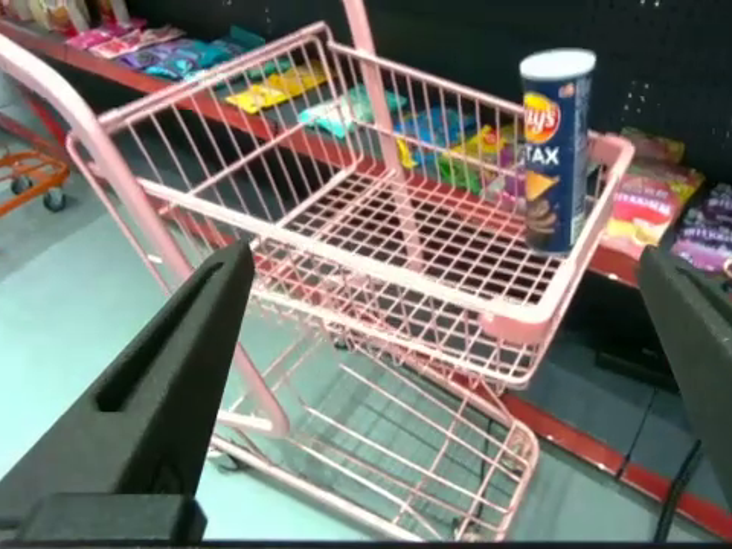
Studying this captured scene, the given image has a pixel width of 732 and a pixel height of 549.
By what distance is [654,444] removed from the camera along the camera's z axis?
87.9 centimetres

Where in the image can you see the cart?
(380, 263)

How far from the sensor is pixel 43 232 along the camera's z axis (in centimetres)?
168.6

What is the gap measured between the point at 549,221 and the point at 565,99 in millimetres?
131

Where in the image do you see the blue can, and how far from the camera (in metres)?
(557, 145), 0.475 metres

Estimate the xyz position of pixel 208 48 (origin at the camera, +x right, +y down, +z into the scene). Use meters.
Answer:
(-0.410, -0.592, 1.346)

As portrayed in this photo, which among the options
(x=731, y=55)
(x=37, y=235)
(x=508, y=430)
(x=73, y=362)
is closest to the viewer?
(x=731, y=55)

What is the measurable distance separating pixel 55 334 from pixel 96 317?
104 mm

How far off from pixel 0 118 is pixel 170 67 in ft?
4.555

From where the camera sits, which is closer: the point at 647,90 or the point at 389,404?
the point at 647,90

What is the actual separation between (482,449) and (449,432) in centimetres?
7.5

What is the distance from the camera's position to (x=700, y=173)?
32.33 inches

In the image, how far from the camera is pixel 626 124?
2.834ft

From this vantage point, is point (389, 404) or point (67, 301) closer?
point (389, 404)

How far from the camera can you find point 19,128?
7.034 feet

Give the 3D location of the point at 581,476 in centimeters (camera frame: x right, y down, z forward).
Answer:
(42.8, 40.2, 94.5)

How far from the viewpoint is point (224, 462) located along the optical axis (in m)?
1.046

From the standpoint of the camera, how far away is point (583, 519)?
901 millimetres

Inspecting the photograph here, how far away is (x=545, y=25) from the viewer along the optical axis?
2.824ft
